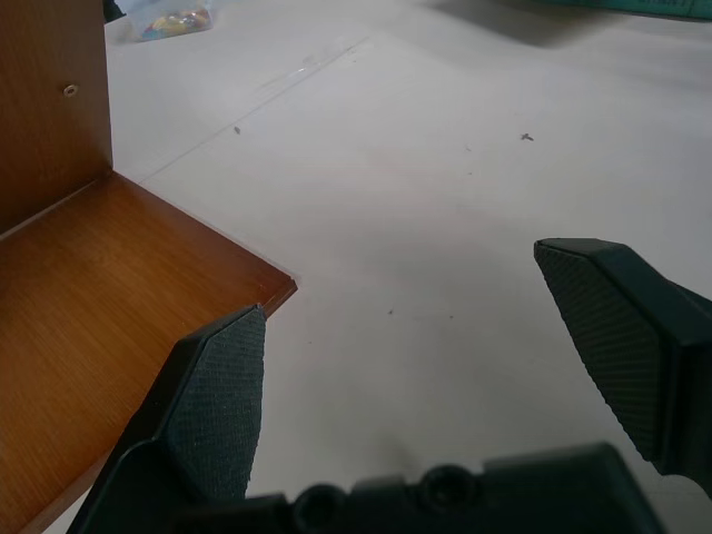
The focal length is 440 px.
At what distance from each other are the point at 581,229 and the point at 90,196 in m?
0.29

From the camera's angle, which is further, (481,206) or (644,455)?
(481,206)

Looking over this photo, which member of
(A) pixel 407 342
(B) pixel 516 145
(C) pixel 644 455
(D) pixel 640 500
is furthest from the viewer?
(B) pixel 516 145

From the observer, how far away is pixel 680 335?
0.196ft

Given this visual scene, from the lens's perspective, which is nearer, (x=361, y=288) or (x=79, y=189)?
(x=361, y=288)

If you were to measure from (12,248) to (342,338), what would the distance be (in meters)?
0.21

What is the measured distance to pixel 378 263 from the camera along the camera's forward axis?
210 millimetres

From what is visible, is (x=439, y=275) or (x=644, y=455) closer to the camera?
(x=644, y=455)

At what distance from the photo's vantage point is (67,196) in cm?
27.6

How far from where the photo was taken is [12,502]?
0.16 metres

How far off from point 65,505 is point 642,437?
0.19 metres

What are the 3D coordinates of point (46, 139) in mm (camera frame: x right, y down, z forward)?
(-178, -74, 246)

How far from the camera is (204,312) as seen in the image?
212mm

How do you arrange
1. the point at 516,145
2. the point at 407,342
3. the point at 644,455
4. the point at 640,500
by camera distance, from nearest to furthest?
1. the point at 640,500
2. the point at 644,455
3. the point at 407,342
4. the point at 516,145

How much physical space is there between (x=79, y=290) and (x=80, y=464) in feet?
0.31

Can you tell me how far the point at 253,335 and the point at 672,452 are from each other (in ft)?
0.26

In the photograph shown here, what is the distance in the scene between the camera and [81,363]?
0.20 meters

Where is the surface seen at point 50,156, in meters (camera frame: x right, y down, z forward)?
(-0.181, -0.066, 0.253)

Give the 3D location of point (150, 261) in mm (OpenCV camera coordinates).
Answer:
(-113, -3, 237)

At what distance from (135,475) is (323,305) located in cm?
13.6

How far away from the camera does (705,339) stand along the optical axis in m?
0.06

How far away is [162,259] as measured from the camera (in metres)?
0.24

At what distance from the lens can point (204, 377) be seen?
0.07m
